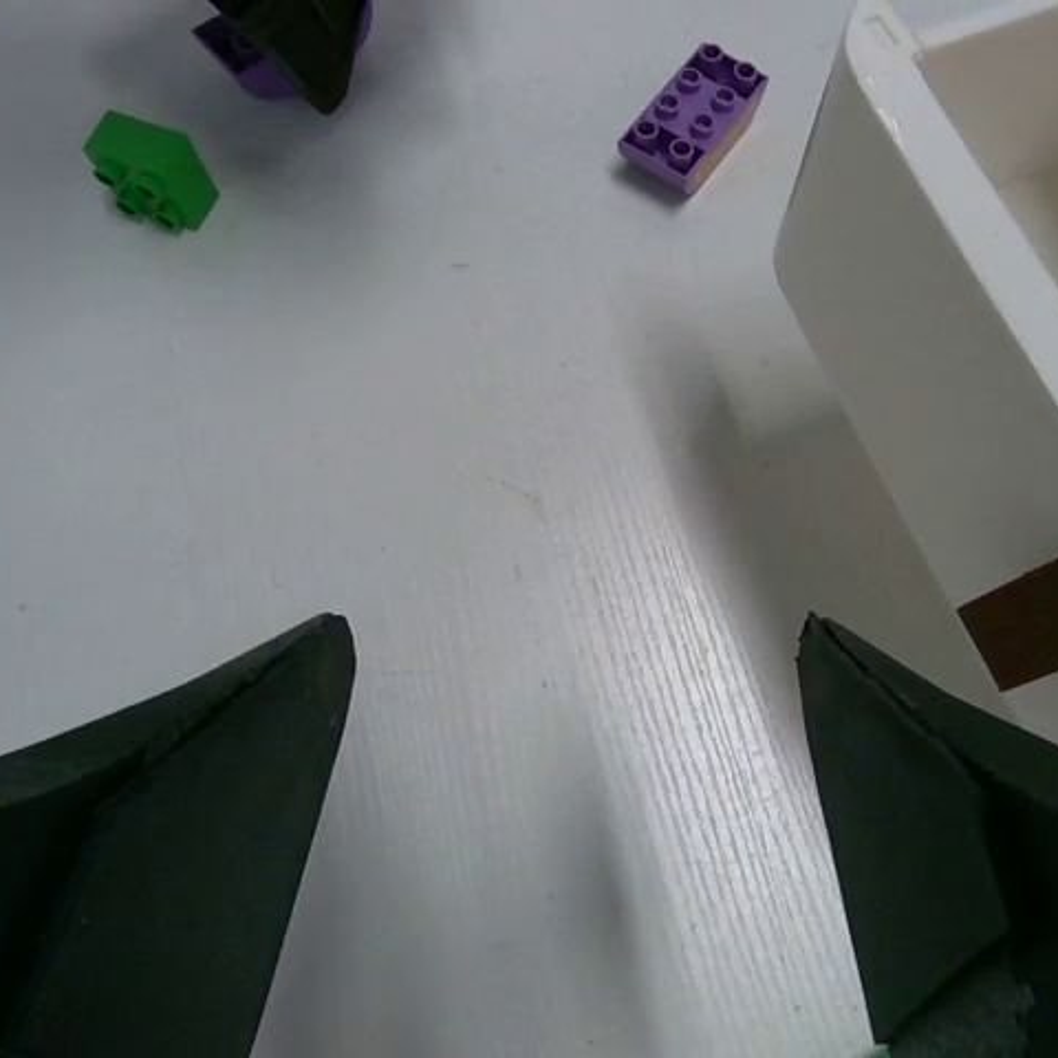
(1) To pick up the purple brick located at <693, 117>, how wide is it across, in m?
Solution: About 0.035 m.
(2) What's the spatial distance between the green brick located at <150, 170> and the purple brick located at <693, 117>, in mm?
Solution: My estimate is 199 mm.
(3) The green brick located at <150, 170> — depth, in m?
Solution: Estimated at 0.302 m.
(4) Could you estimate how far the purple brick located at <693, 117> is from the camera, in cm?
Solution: It's roughly 33.1 cm from the lens.
